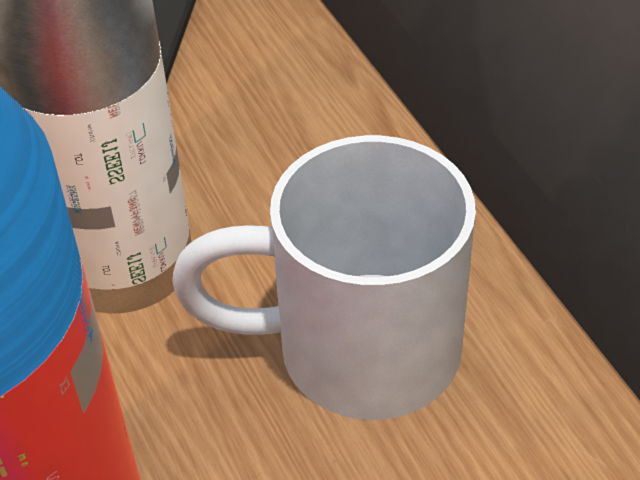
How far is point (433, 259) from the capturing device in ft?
1.508

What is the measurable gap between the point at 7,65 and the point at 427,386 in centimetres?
18.3

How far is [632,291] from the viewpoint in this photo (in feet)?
1.793

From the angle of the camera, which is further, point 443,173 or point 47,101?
point 443,173

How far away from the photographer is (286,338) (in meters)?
0.440

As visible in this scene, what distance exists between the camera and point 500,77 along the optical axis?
23.34 inches

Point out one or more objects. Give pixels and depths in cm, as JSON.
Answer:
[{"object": "mug", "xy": [359, 233], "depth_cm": 46.5}]

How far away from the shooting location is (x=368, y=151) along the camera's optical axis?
1.419 feet

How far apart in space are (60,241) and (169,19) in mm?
335

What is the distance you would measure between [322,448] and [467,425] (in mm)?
53

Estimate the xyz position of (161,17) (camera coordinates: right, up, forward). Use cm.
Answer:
(-7.7, 10.8, 59.1)

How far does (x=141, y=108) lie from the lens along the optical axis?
0.414 metres

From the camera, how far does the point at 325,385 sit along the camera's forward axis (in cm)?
43.5

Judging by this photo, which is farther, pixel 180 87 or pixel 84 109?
pixel 180 87

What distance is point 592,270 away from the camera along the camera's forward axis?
0.575m

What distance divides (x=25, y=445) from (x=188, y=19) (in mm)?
347

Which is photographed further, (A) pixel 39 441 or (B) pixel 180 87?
(B) pixel 180 87

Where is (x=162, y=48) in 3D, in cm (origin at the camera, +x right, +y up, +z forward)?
(-7.5, 9.1, 57.5)
